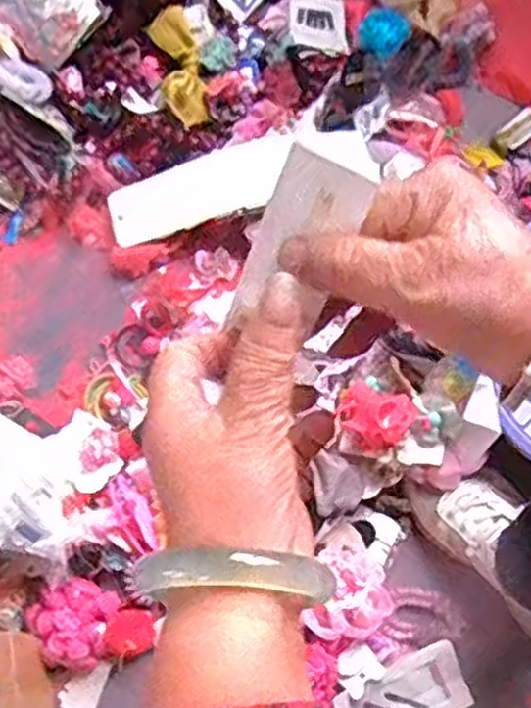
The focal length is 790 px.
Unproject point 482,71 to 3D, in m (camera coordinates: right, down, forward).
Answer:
(0.278, -0.351, 1.040)

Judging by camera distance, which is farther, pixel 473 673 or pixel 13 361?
pixel 13 361

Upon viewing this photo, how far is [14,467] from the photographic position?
676 mm

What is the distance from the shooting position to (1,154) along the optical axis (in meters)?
0.927

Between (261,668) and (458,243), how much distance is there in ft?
0.529

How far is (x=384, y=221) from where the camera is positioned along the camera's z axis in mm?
297

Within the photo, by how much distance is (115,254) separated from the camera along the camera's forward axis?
915 millimetres

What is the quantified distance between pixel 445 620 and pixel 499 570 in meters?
0.093

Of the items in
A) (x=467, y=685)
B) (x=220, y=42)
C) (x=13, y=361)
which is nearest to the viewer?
(x=467, y=685)

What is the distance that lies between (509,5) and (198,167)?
0.456 metres

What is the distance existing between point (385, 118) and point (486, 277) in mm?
693

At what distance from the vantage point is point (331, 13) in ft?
3.223

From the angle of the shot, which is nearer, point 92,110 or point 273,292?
point 273,292

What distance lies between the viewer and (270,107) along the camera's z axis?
945 millimetres

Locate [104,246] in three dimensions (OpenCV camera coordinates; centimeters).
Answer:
(-17.5, -11.4, 92.9)

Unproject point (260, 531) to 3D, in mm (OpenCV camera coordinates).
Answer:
(-2, 63, 274)

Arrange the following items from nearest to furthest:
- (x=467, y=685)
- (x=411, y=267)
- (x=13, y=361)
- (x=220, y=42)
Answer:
(x=411, y=267) → (x=467, y=685) → (x=13, y=361) → (x=220, y=42)

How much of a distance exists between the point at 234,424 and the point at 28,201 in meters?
0.721

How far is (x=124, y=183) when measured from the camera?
0.943m

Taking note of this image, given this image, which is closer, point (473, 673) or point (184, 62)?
point (473, 673)

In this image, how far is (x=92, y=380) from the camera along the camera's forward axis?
862 mm

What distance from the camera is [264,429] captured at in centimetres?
28.7

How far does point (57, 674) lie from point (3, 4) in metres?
0.712
